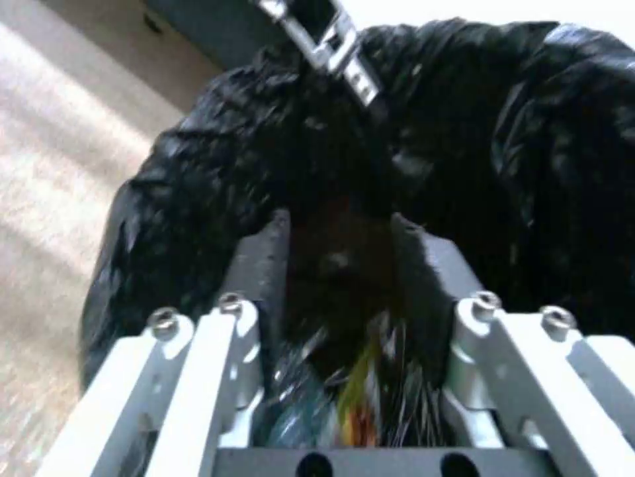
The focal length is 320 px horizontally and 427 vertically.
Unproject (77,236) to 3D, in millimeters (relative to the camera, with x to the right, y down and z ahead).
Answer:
(-361, -3, 480)

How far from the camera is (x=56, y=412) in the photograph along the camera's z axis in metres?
0.361

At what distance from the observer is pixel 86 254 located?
0.475m

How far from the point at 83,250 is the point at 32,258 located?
57 millimetres

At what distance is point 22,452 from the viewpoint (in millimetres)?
330

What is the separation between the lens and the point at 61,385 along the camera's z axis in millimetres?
375

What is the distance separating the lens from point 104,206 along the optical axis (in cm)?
53.5

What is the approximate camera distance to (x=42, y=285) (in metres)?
0.420

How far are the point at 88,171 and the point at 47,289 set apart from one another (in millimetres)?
195

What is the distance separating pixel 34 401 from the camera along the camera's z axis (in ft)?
1.164

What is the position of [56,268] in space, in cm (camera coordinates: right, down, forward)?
(-35.9, 3.0, 44.0)

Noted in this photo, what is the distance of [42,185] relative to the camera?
494mm

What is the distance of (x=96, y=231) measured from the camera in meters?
0.504

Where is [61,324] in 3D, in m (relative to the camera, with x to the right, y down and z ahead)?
(-0.327, 0.082, 0.408)
